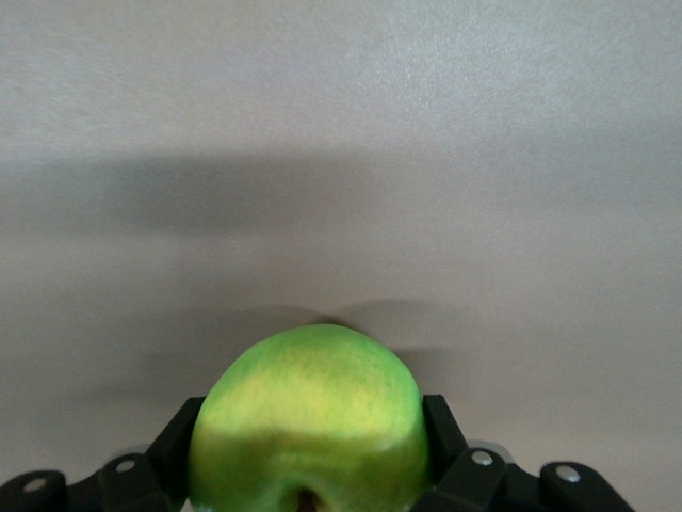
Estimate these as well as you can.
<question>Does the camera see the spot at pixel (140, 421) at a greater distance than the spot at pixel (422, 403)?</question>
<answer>Yes</answer>
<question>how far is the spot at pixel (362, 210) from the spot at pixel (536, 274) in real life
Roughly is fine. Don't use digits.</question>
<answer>Seventy-seven millimetres</answer>
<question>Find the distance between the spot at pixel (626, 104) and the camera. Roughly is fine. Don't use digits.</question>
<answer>One hundred forty-nine millimetres</answer>
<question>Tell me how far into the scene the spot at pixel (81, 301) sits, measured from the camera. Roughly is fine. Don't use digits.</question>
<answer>One hundred seventy-six millimetres</answer>
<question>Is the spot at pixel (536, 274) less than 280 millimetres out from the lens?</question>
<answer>Yes</answer>
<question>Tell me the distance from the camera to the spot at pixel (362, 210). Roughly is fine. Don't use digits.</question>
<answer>One hundred sixty-three millimetres</answer>
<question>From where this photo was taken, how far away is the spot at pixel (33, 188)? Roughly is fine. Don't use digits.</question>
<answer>One hundred sixty-two millimetres</answer>
